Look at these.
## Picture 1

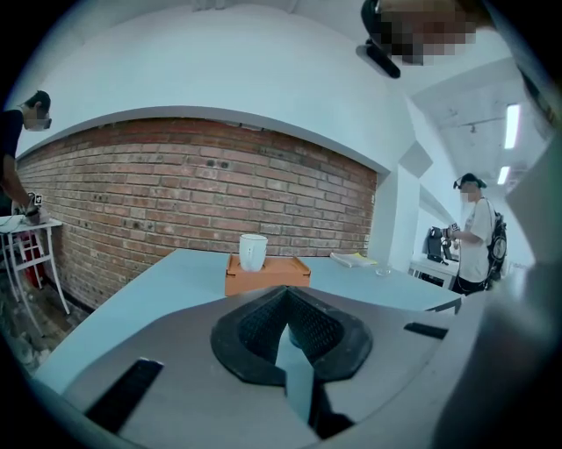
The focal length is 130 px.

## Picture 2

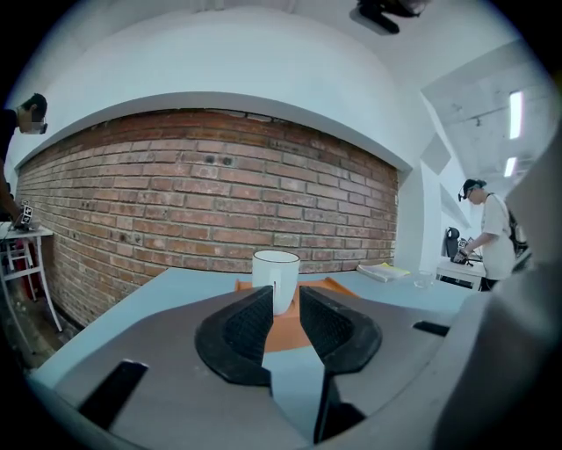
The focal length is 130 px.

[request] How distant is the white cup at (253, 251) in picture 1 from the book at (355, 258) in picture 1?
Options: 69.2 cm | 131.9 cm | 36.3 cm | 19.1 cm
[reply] 69.2 cm
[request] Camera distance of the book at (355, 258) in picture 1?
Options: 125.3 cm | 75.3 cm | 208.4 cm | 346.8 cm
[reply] 75.3 cm
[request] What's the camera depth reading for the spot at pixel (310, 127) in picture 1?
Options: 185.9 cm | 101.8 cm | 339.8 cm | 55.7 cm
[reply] 55.7 cm
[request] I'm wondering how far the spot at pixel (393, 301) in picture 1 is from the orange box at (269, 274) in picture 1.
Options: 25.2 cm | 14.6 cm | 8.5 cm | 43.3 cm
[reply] 43.3 cm
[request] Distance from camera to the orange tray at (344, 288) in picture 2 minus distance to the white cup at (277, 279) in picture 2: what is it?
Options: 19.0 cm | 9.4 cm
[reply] 9.4 cm
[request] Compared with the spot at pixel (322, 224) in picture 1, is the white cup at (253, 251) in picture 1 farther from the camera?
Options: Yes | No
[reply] No
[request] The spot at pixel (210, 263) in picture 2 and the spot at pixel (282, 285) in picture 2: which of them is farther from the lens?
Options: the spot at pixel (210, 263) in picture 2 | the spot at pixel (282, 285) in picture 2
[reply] the spot at pixel (210, 263) in picture 2
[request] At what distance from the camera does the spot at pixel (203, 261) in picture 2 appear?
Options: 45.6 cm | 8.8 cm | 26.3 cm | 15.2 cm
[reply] 45.6 cm
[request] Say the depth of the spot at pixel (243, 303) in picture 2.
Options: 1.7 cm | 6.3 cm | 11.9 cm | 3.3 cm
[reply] 6.3 cm
